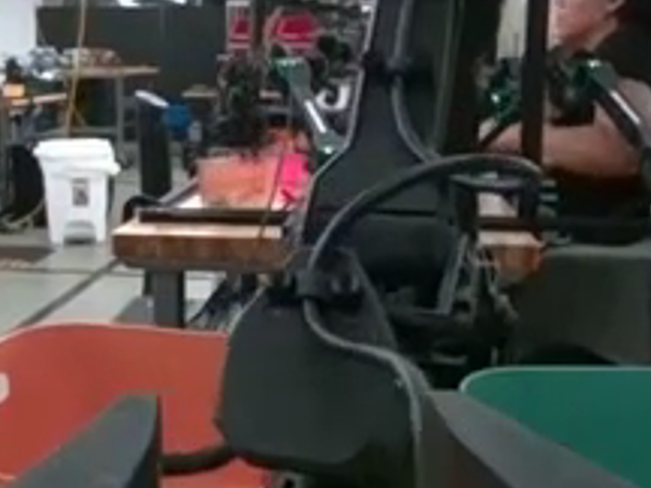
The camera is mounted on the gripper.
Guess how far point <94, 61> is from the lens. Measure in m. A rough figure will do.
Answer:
It's 5.68 meters away.
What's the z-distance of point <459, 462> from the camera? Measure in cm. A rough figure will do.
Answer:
Roughly 9 centimeters from the viewpoint.
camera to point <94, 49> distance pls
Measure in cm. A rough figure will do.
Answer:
572 centimeters.
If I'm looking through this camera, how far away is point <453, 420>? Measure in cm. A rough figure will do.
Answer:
10 centimeters or so.
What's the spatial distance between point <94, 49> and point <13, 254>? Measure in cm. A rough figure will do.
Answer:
That's roughly 134 centimeters.
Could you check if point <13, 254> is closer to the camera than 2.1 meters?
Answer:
no
